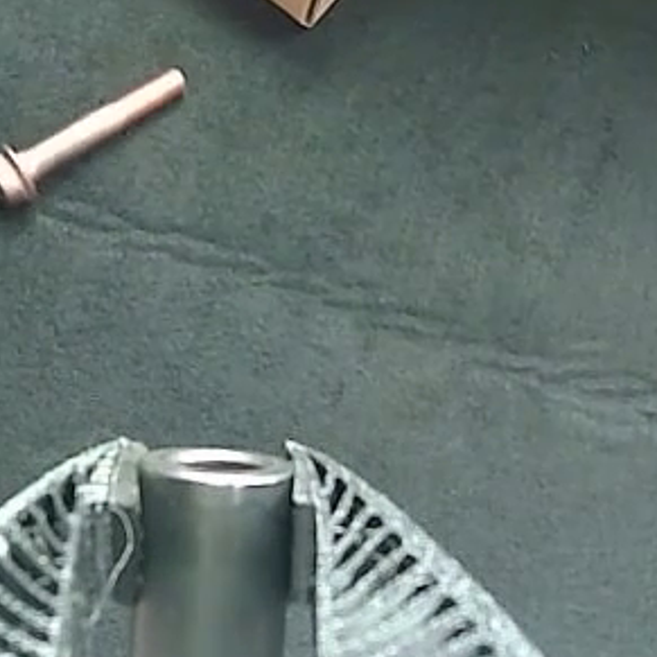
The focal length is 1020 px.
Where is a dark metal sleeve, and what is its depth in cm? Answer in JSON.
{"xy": [206, 615], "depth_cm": 12.7}
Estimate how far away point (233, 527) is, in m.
0.126
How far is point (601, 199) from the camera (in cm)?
38.6
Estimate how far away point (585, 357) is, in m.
0.367
